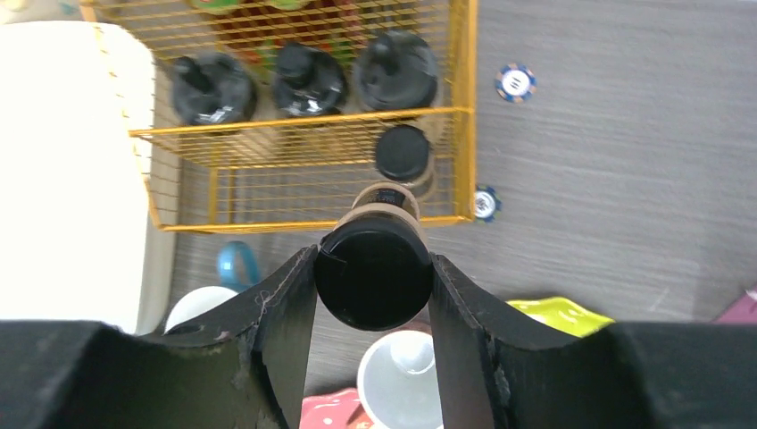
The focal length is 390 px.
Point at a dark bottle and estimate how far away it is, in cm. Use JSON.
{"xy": [213, 94], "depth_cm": 28.9}
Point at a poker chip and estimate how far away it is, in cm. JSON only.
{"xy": [516, 79], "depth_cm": 41.0}
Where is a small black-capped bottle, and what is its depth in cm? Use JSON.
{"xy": [374, 270], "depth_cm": 12.9}
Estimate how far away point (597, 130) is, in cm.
39.6
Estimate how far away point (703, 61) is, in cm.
39.0
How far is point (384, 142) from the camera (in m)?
0.276
